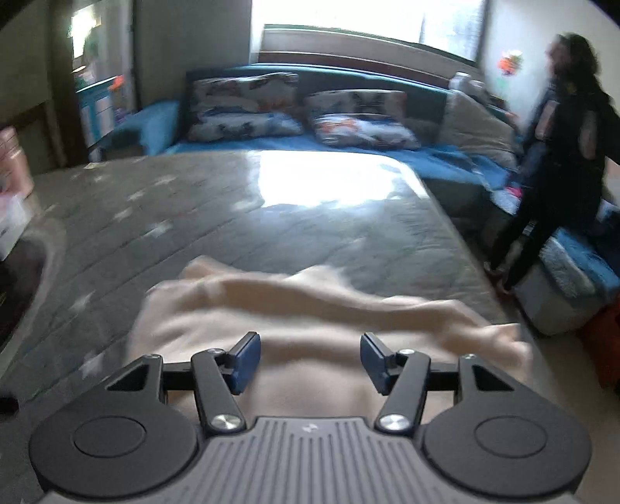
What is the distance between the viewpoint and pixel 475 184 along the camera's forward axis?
1.243 metres

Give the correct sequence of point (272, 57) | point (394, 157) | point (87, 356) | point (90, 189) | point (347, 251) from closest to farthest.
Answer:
1. point (87, 356)
2. point (347, 251)
3. point (90, 189)
4. point (394, 157)
5. point (272, 57)

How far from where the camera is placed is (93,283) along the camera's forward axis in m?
0.220

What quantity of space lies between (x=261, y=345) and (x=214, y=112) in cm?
158.1

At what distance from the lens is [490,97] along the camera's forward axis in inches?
62.53

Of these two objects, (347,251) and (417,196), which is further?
(417,196)

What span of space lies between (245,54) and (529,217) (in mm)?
1795

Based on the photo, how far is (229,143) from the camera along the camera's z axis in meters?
1.300

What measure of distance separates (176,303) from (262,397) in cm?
9.5

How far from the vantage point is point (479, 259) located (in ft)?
4.364

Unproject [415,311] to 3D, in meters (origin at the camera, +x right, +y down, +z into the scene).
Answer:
(0.074, 0.030, 0.194)

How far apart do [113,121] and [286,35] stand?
2.293m

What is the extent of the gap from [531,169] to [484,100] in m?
1.253

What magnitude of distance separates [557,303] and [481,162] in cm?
97.4

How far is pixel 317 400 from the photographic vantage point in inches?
5.77

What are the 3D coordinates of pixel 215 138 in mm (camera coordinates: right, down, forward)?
(-491, -664, 1306)

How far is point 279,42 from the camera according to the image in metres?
1.757

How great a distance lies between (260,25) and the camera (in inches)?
61.00

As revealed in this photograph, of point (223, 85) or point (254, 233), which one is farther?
point (223, 85)

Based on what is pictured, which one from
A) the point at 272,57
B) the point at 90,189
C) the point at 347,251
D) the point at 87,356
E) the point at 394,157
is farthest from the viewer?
the point at 272,57

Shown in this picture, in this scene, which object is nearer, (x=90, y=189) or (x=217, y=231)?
(x=217, y=231)

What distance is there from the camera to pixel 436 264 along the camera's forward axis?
0.273 meters

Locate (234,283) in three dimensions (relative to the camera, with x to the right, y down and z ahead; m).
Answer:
(-0.055, 0.010, 0.203)
